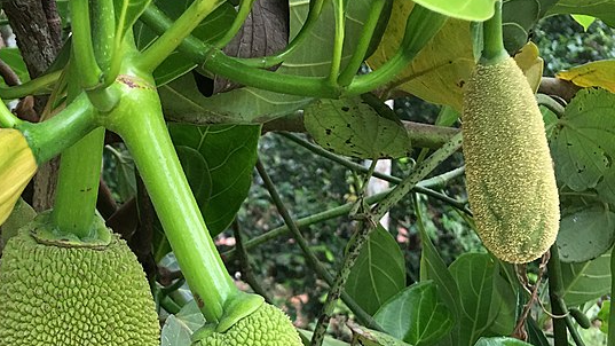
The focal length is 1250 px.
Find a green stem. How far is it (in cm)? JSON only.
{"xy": [170, 193], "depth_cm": 48.8}
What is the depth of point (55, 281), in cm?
54.6
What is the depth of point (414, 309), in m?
0.931
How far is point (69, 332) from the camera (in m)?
0.546
